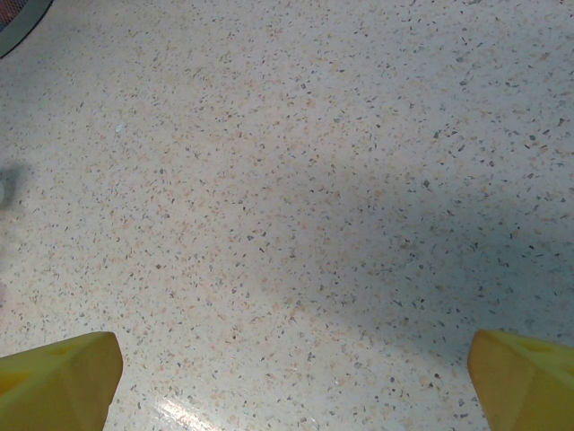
Measured from the camera, the surface at x=352, y=292 is 0.193 meters away.
Weighing the surface at x=444, y=51 against the surface at x=361, y=388 for camera distance, the nearer is the surface at x=361, y=388.
The difference in camera distance, the surface at x=192, y=356 minus the surface at x=404, y=328, is 0.035 meters.
Seen from the camera, the surface at x=541, y=23 lies at a depth of 0.203 meters.
distance from the surface at x=541, y=23 to the surface at x=313, y=272 is roughly 0.197 meters
The surface at x=313, y=272 sits 0.204 meters from the camera.
The distance of the surface at x=404, y=328 from the surface at x=352, y=292 is about 0.032 meters.
